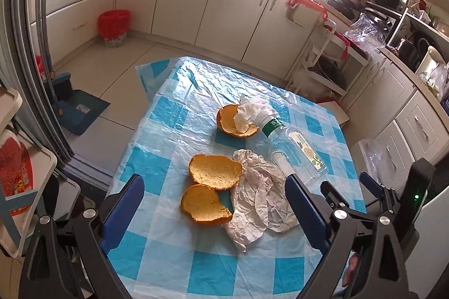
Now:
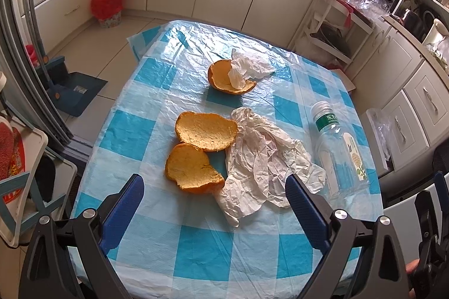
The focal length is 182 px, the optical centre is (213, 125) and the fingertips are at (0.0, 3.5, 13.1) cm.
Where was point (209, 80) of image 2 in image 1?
[217, 123]
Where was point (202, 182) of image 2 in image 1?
[214, 216]
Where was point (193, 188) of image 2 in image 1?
[206, 221]
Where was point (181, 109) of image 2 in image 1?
[193, 149]
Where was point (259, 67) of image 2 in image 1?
[262, 113]
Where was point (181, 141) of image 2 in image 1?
[194, 180]
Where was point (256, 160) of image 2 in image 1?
[257, 195]
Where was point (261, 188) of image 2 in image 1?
[262, 219]
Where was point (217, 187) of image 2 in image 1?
[226, 221]
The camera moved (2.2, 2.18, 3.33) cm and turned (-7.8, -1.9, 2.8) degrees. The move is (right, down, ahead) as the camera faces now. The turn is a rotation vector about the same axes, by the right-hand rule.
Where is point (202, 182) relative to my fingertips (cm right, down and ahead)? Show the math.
Same point in image 1: (214, 216)
Lens distortion: small
With the camera's turn undone = (214, 216) rotated by (7.8, 1.9, -2.8) degrees = (223, 187)
Parallax in x = 223 - 202 = 21 px
Pixels from centre = 223 - 213 = 10 px
Depth = (focal length * move right - pixels from centre * move ahead) / parallax = (182 * 2.2 - 10 * 3.33) / 21 = (400.4 - 33.3) / 21 = 367.1 / 21 = 17.5 cm
Right of the camera = (x - centre x) * depth / focal length = (202 - 213) * 17.5 / 182 = -1.1 cm
Down from the camera = (y - centre y) * depth / focal length = (182 - 125) * 17.5 / 182 = 5.5 cm
Offset = (right, down, depth) - fingertips = (-1.1, 5.5, 17.5) - (0.0, 3.5, 13.1) = (-1.1, 2.0, 4.4) cm
Between the fingers? no
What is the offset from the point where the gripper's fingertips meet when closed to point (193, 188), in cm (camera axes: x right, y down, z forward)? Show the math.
Same point in image 1: (206, 221)
Lens distortion: large, but it has little effect on this depth
With the camera's turn undone = (206, 221) rotated by (7.8, 1.9, -2.8) degrees = (216, 191)
Parallax in x = 216 - 193 = 23 px
Pixels from centre = 216 - 213 = 3 px
Depth = (focal length * move right - pixels from centre * move ahead) / parallax = (182 * 2.2 - 3 * 3.33) / 23 = (400.4 - 9.99) / 23 = 390.41 / 23 = 17.0 cm
Right of the camera: about -2.0 cm
Down from the camera: about 6.2 cm
Offset = (right, down, depth) - fingertips = (-2.0, 6.2, 17.0) - (0.0, 3.5, 13.1) = (-2.0, 2.7, 3.9) cm
Between the fingers? no
